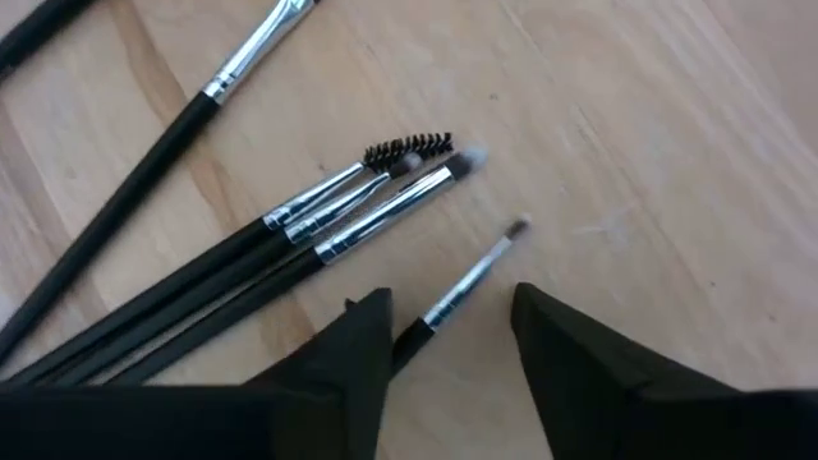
Right or left: which direction should I push the dark stick near (21,45) to close its gap with the photo's centre line?
Answer: right
Do you agree or disagree: the gripper isn't to the right of the dark stick near (21,45) in the wrist camera image.
Answer: disagree
